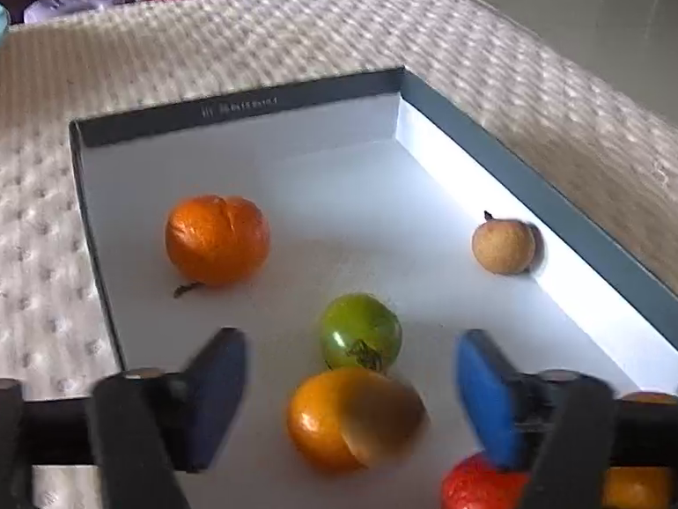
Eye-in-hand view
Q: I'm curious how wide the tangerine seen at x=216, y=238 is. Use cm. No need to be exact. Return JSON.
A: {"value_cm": 4}
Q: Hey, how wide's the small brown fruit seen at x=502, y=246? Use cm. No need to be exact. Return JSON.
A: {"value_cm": 3}
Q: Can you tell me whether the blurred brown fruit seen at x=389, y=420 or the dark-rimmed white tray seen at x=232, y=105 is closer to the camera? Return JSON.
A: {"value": "blurred brown fruit"}
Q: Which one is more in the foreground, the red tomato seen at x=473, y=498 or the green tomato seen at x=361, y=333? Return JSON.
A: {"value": "red tomato"}
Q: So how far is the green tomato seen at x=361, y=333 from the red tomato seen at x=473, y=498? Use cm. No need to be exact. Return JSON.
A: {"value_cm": 7}
